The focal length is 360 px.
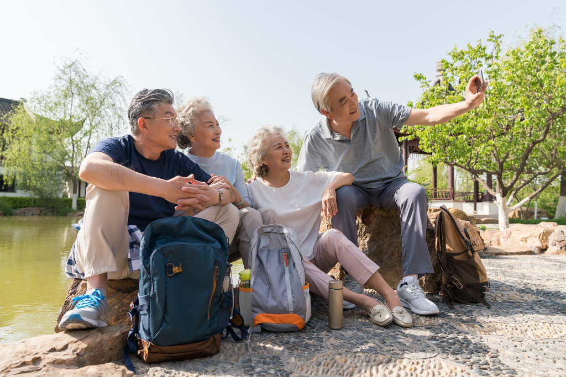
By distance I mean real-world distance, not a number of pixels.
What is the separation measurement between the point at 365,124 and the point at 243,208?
128 centimetres

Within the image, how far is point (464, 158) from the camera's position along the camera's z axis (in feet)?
35.2

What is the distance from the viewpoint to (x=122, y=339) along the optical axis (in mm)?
1663

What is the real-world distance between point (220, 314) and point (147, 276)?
395 millimetres

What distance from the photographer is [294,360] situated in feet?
5.46

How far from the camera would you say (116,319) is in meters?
2.00

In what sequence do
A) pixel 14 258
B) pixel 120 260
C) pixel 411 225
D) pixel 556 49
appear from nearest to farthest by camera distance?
pixel 120 260
pixel 411 225
pixel 14 258
pixel 556 49

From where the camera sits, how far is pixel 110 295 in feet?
6.65

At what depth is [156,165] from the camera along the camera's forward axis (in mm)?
2244

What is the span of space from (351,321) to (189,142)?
1816 millimetres

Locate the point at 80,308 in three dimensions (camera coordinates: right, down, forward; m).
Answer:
(-0.90, 0.53, 1.61)

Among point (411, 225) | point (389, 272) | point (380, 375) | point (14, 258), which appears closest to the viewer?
point (380, 375)

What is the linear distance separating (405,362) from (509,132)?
430 inches

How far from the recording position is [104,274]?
6.03 feet

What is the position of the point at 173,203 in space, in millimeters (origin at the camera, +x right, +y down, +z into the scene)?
(-643, 88, 2131)

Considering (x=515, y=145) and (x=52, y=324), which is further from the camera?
(x=515, y=145)

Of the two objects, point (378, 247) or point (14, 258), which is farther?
point (14, 258)

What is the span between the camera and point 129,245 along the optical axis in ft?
6.27

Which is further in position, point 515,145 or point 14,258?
point 515,145

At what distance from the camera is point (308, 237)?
8.43 ft

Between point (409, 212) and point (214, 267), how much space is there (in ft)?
4.94

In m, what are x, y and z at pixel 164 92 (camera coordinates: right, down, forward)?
(-0.76, -0.62, 2.32)

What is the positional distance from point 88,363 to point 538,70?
11913 millimetres
